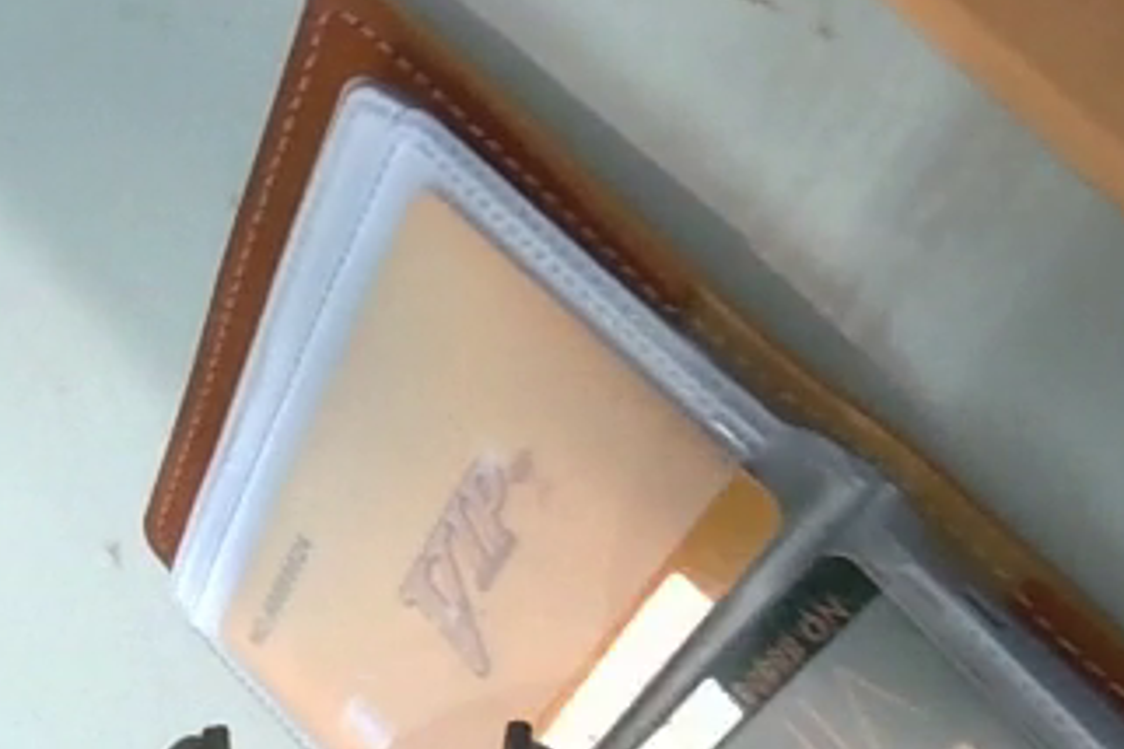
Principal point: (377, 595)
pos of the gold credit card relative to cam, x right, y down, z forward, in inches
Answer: (0.6, -0.4, 6.9)
